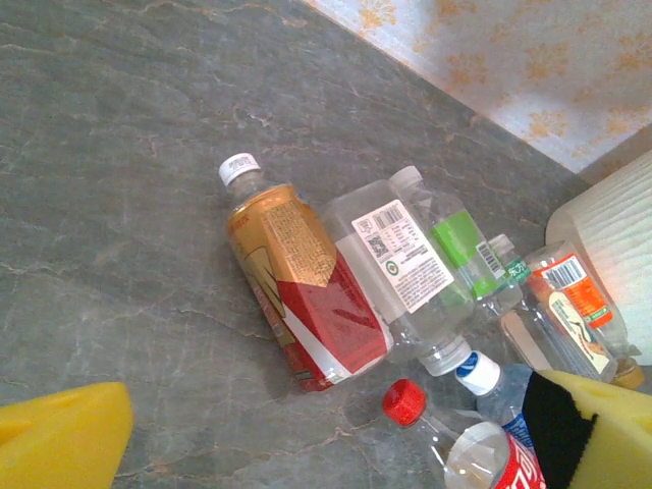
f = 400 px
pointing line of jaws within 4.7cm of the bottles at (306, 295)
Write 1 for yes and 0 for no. 0
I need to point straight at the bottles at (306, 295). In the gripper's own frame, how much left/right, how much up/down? 1.3cm to the left, then 7.1cm down
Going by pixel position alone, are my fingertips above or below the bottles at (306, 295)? below
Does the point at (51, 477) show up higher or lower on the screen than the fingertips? lower
